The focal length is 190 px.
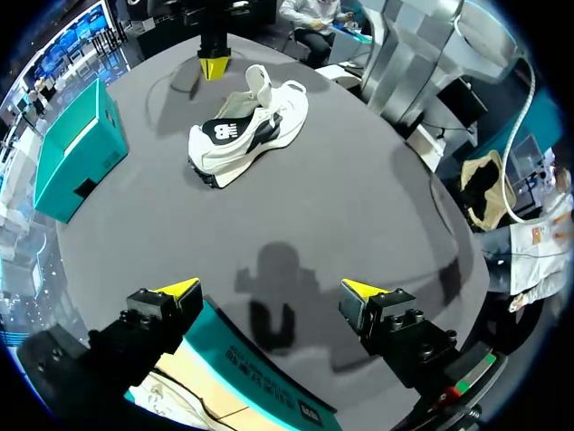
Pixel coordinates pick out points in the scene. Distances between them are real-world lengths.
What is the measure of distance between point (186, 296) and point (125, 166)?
1.493 feet

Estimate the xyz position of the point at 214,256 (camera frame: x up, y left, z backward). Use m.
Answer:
(-0.070, 0.123, -0.304)

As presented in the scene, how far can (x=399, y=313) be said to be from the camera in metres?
0.066

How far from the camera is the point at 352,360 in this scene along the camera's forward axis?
10.64 inches

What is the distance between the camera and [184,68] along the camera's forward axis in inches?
18.05

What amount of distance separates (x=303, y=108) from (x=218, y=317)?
1.424ft

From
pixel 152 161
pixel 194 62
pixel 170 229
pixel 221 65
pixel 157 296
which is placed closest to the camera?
pixel 157 296

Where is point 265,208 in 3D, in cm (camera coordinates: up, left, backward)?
(1.2, 3.8, -34.0)

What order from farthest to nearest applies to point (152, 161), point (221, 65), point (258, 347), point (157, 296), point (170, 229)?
point (152, 161), point (170, 229), point (258, 347), point (221, 65), point (157, 296)

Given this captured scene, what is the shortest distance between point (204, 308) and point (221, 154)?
23.9cm

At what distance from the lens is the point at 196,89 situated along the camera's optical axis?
42.2 centimetres

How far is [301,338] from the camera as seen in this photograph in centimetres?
27.9

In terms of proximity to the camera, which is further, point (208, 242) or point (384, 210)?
point (384, 210)

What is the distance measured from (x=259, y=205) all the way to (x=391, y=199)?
0.283m

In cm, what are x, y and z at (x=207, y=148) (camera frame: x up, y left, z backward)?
(9.9, 11.6, -25.3)

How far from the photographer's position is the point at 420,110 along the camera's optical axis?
0.599m

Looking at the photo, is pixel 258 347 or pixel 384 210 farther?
pixel 384 210

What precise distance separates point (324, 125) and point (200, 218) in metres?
0.343

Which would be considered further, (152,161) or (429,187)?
(429,187)

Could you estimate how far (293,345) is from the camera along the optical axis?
273mm

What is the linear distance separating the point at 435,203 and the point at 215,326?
0.556 meters

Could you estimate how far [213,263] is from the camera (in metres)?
0.301

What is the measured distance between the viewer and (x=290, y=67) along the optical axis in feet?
1.596
